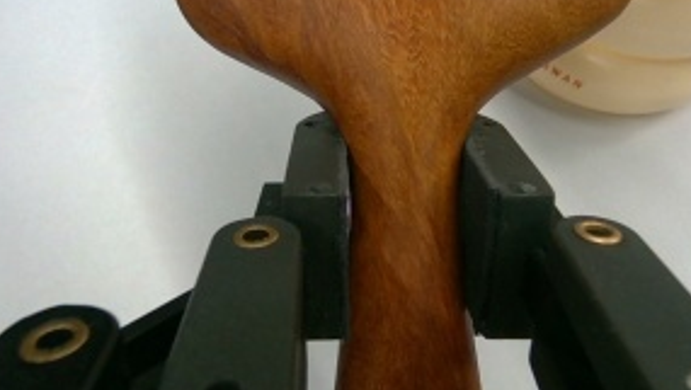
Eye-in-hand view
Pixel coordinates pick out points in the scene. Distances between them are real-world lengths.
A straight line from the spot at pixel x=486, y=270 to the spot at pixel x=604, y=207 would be fifteen centimetres long.
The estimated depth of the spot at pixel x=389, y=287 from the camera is eight centimetres.
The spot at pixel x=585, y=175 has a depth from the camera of twenty-one centimetres.
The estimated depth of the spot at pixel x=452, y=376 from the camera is eight centimetres.
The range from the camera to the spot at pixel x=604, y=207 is twenty centimetres.
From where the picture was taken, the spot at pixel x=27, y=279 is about nineteen centimetres away.
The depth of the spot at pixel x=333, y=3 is eight centimetres.
